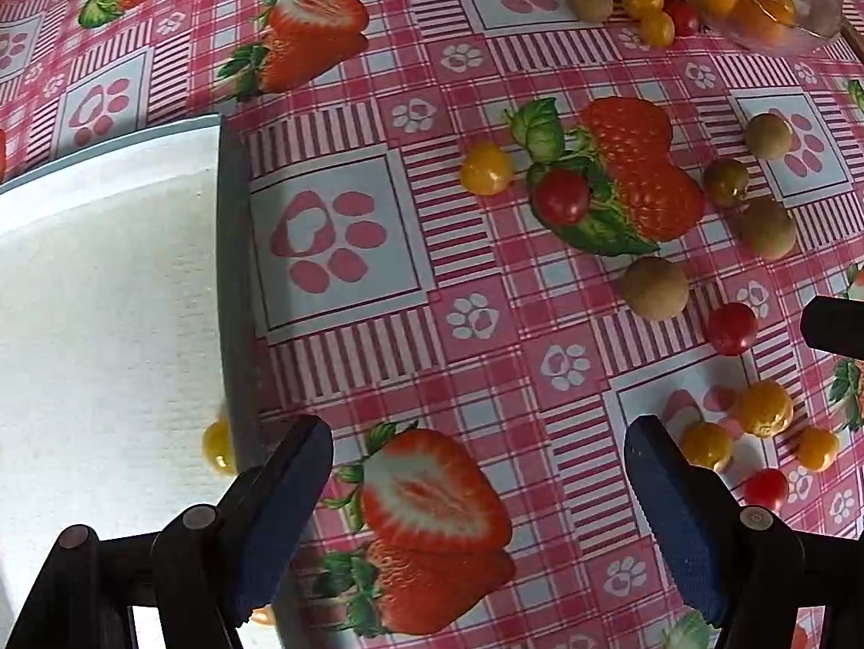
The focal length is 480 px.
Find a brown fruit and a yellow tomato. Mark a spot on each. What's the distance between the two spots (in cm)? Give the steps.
Brown fruit: pixel (770, 136), depth ≈ 19.5 cm
Yellow tomato: pixel (487, 166), depth ≈ 18.1 cm
Offset across the image ≈ 14.4 cm
Depth offset = 19.5 - 18.1 = 1.4 cm
Straight-line distance = √(offset across the image² + depth offset²) = √(14.4² + 1.4²) = 14.5 cm
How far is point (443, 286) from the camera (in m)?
0.186
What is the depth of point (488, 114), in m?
0.204
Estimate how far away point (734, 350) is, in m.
0.176
